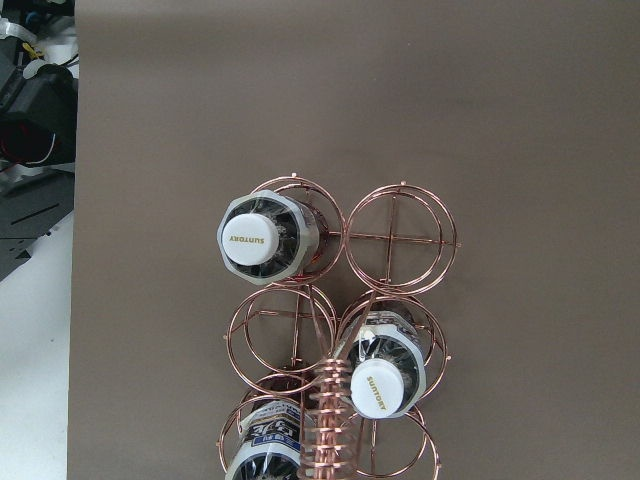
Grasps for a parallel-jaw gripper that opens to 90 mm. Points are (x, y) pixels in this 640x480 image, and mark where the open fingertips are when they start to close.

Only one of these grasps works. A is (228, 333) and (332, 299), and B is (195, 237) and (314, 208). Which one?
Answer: B

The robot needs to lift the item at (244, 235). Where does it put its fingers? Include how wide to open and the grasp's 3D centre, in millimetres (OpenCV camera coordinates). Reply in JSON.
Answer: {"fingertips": [[198, 253], [319, 219]], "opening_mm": 80, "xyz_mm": [-39, -4, 293]}

